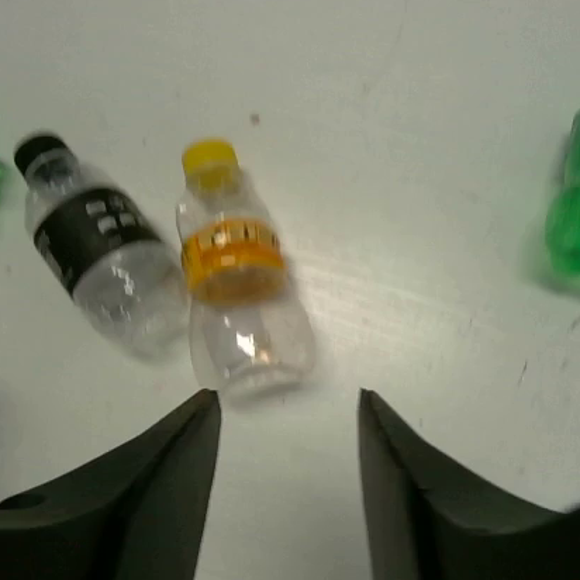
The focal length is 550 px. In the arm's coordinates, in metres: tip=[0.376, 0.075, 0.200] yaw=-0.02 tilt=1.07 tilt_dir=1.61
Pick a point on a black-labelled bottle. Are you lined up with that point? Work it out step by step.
Black-labelled bottle: at (118, 270)
Where the gripper would land if it went straight down: (329, 424)
Gap right in the picture ~ -0.107 m
Gap up in the picture ~ 0.077 m
Picture right, in the arm's axes = (cos(yaw), sin(yaw)) = (cos(-0.02), sin(-0.02)) = (1.000, -0.020)
Picture up, in the arm's axes = (-sin(yaw), cos(yaw)) = (0.020, 1.000)
Move = gap right * picture right + gap up * picture up = -0.107 * (1.000, -0.020) + 0.077 * (0.020, 1.000) = (-0.105, 0.079) m
Goal = tip + move = (0.376, 0.075) + (-0.105, 0.079) = (0.271, 0.154) m
Distance to move = sqrt((-0.105)**2 + 0.079**2) = 0.131 m
Lined up (within 0.02 m)? 0.131 >= 0.02, so no
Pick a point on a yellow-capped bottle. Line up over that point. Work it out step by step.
Yellow-capped bottle: at (249, 327)
Where the gripper would land if it went straight down: (329, 424)
Gap right in the picture ~ -0.045 m
Gap up in the picture ~ 0.055 m
Picture right, in the arm's axes = (cos(yaw), sin(yaw)) = (cos(-0.02), sin(-0.02)) = (1.000, -0.020)
Picture up, in the arm's axes = (-sin(yaw), cos(yaw)) = (0.020, 1.000)
Move = gap right * picture right + gap up * picture up = -0.045 * (1.000, -0.020) + 0.055 * (0.020, 1.000) = (-0.044, 0.056) m
Goal = tip + move = (0.376, 0.075) + (-0.044, 0.056) = (0.332, 0.131) m
Distance to move = sqrt((-0.044)**2 + 0.056**2) = 0.071 m
Lined up before moving (within 0.02 m)? 0.071 >= 0.02, so no
